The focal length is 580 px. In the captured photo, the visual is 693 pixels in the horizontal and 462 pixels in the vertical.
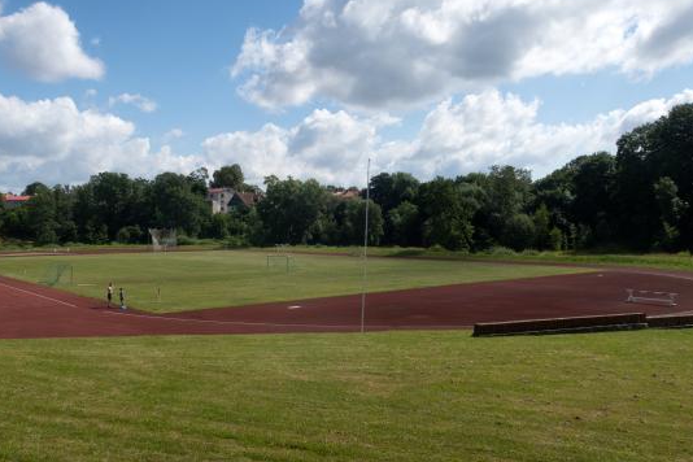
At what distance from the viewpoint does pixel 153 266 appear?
73701 mm

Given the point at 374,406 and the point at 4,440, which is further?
the point at 374,406

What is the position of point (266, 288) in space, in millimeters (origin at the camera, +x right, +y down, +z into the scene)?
(-6546, 4736, 47325)

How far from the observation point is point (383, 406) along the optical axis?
9945 millimetres

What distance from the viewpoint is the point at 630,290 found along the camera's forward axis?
44704mm

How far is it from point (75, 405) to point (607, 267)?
67.8 metres

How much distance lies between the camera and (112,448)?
24.7 ft

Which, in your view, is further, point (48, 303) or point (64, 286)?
point (64, 286)

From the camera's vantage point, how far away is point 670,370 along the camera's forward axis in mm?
13220

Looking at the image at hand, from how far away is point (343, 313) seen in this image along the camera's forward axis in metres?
34.3

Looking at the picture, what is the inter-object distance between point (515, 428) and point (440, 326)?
68.5 feet

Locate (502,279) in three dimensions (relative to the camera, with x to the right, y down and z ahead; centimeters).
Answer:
(1500, 467, 5557)

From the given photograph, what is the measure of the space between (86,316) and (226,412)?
90.2 ft

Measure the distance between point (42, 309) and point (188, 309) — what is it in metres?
9.22

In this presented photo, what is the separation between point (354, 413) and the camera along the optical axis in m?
9.50

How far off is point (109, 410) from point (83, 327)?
2216 centimetres

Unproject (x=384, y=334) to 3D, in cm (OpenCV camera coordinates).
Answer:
(151, 409, 2292)

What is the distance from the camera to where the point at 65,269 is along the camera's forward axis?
217ft

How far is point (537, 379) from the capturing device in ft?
39.5

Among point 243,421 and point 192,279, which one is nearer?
point 243,421

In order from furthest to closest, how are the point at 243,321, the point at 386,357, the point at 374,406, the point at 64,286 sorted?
the point at 64,286
the point at 243,321
the point at 386,357
the point at 374,406

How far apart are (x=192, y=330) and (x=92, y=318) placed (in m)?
8.01

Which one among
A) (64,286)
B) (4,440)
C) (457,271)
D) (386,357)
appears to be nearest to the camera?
(4,440)
